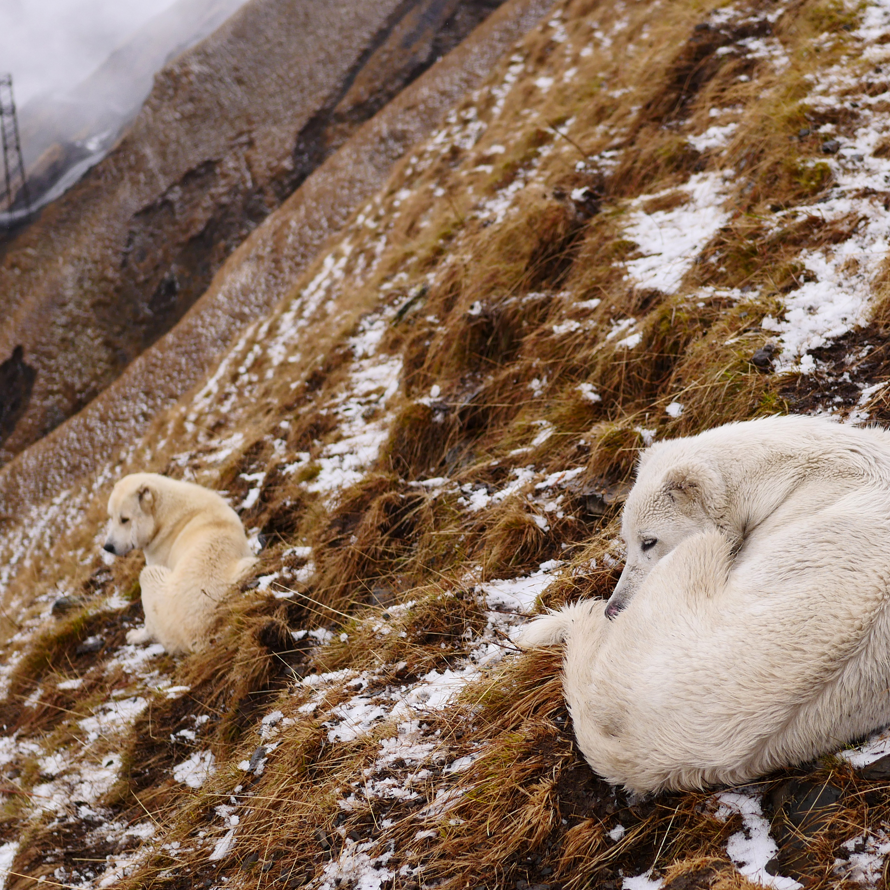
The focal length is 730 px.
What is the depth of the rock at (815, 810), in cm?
289.8
